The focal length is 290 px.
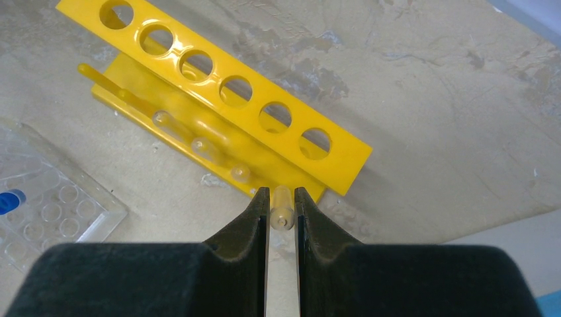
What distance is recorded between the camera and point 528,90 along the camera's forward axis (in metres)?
0.310

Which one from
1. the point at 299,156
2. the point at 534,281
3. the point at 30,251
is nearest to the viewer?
the point at 299,156

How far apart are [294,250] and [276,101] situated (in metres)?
0.148

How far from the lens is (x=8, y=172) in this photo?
0.245 meters

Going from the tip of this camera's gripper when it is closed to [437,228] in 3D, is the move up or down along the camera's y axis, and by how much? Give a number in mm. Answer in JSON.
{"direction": "down", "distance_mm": 50}

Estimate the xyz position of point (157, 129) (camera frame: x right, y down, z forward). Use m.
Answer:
(-0.117, -0.030, 0.259)

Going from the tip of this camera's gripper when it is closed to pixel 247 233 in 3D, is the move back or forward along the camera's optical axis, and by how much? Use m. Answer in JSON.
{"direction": "back", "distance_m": 0.064}

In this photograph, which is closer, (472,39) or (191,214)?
(191,214)

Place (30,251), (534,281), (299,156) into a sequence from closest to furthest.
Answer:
(299,156), (30,251), (534,281)

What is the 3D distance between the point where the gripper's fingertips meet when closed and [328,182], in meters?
0.047

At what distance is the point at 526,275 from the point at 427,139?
17.0 cm

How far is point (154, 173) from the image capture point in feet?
0.875

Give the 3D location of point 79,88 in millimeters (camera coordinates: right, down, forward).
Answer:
(-197, -71, 269)

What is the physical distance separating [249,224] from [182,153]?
0.196 meters

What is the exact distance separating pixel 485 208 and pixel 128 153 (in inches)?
14.12

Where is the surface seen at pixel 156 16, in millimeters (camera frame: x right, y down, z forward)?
(-87, -98, 190)

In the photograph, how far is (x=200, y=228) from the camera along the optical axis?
0.265 metres

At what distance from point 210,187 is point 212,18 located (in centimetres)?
17.1

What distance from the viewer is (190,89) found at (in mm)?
187

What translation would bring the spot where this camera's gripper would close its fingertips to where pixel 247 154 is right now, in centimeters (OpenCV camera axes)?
(-3.2, -2.3, 9.9)

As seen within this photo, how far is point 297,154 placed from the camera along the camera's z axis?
18.7cm

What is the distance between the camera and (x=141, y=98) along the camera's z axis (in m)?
0.258

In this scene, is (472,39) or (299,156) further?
(472,39)

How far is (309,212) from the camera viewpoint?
10.5cm

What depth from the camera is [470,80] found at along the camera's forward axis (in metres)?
0.305

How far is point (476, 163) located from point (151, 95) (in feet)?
1.081

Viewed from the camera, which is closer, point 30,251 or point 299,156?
point 299,156
